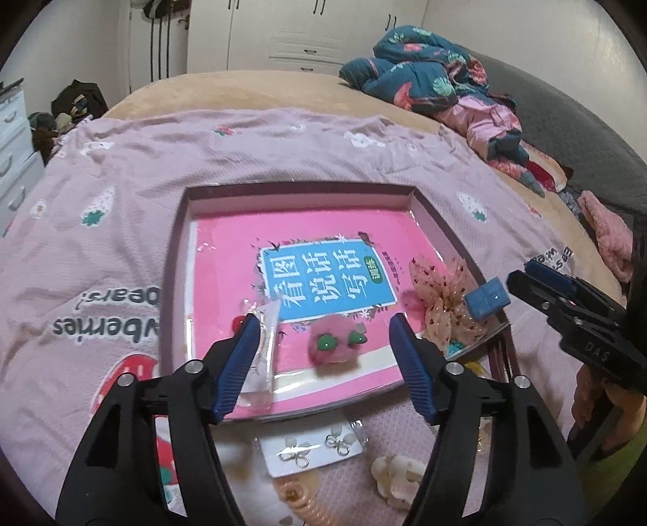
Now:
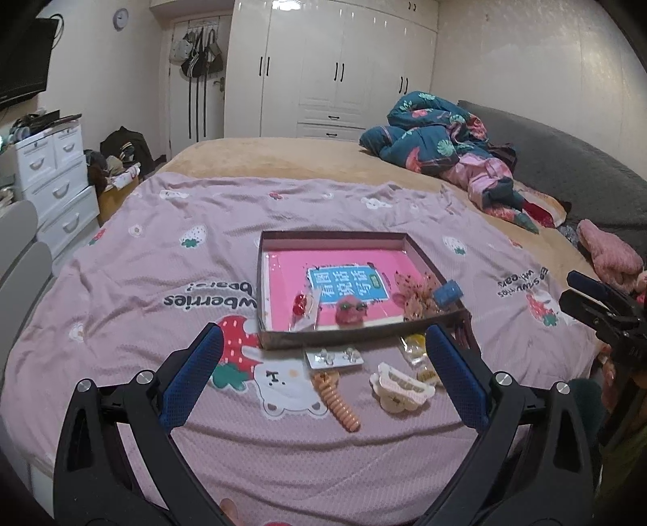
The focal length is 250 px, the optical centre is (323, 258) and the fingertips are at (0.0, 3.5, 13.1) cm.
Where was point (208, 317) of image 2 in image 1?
[103, 359]
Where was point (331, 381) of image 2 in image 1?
[309, 496]
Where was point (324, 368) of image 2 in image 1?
[295, 474]
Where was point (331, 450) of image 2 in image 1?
out of view
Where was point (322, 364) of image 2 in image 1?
[290, 465]
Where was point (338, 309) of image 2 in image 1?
[313, 339]
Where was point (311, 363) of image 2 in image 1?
[270, 465]
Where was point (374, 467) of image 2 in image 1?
out of view
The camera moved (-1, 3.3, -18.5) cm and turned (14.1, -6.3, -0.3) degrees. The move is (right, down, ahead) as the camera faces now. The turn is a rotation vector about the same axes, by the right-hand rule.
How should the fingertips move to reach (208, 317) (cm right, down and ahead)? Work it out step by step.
Same point in image 1: (103, 359)
Lens distortion: too large to triangulate
Depth by eye ≈ 31.4 cm
Right of the camera ≈ -15.9 cm
Down from the camera ≈ 8.2 cm
From the fingertips = (right, down, depth) - fingertips = (-15.9, 8.2, 31.4) - (0.0, 3.5, 13.1) = (-15.9, 4.7, 18.3) cm
If I closed now, would that point be between the fingertips? no
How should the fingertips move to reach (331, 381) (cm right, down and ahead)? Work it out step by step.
Same point in image 1: (309, 496)
Lens distortion: too large to triangulate
Depth by eye ≈ 24.6 cm
Right of the camera ≈ 0.9 cm
Down from the camera ≈ 13.3 cm
From the fingertips = (right, down, depth) - fingertips = (0.9, 13.3, 24.6) - (0.0, 3.5, 13.1) = (0.9, 9.8, 11.5) cm
If I closed now, would that point be between the fingertips? no
